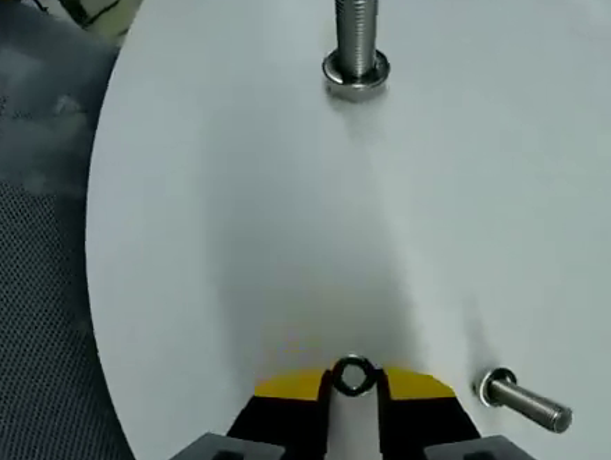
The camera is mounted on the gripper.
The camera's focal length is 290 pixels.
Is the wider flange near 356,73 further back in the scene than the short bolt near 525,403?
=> Yes
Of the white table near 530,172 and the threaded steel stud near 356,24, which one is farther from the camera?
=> white table
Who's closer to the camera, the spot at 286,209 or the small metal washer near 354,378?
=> small metal washer near 354,378
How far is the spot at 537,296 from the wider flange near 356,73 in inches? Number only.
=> 5.7
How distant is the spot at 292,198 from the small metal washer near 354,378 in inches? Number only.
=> 3.5
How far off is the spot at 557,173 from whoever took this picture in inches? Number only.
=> 4.8
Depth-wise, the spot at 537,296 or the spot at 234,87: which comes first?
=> spot at 537,296
